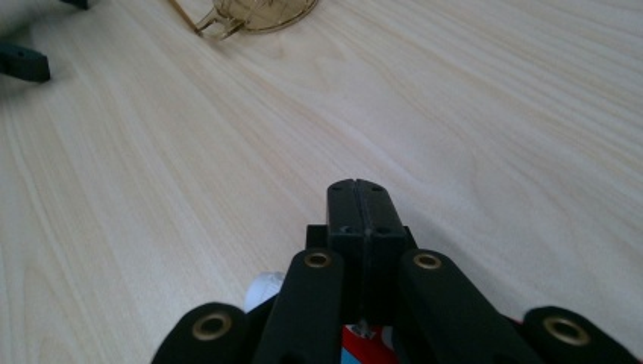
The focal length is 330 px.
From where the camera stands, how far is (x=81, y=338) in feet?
0.445

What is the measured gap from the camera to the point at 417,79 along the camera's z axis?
0.166 meters

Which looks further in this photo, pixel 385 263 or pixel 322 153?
pixel 322 153

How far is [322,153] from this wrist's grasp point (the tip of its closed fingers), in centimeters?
4.9

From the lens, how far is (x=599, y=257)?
0.114 metres

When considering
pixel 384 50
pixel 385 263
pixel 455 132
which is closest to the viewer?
pixel 385 263

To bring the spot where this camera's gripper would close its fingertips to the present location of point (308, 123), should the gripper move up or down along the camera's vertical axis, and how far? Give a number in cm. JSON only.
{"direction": "up", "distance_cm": 3.6}

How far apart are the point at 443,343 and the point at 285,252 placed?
0.304 feet

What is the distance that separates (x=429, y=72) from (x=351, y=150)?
60mm

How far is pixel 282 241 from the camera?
139 millimetres

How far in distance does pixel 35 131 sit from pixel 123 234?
0.381ft

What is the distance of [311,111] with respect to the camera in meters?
0.170

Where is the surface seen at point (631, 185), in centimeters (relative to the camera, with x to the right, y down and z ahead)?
(11.6, 0.2, 12.3)

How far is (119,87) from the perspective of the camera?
0.212 m

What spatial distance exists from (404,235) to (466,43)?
5.53 inches

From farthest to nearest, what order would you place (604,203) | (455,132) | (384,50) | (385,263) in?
(384,50), (455,132), (604,203), (385,263)

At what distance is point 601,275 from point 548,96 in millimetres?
79

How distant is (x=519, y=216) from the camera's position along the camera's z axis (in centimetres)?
12.5

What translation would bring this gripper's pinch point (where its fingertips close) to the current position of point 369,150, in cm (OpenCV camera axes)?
(1.3, -2.1, 4.0)

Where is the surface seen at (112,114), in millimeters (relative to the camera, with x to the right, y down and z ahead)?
(-127, -41, 200)

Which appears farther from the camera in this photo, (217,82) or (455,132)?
(217,82)

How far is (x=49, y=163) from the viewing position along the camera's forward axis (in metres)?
0.191

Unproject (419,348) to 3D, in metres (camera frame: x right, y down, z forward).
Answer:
(0.018, 0.031, 0.061)

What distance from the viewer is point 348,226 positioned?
7.9 cm

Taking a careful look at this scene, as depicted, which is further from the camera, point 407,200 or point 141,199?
point 141,199

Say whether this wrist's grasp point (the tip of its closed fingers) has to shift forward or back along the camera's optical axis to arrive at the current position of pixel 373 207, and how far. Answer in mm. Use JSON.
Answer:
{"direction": "back", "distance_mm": 26}

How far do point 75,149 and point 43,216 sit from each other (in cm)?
4.2
